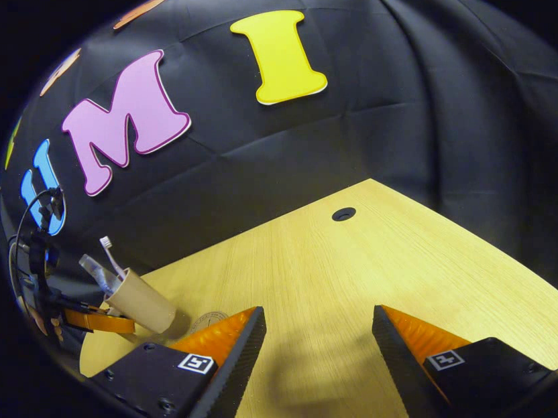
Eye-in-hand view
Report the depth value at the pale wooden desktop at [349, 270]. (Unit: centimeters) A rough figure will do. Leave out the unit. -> 28
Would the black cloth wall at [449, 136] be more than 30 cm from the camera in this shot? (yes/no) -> yes
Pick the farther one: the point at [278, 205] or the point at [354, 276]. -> point at [278, 205]
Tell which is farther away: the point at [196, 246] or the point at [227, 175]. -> point at [196, 246]
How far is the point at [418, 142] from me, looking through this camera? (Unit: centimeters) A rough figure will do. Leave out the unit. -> 47
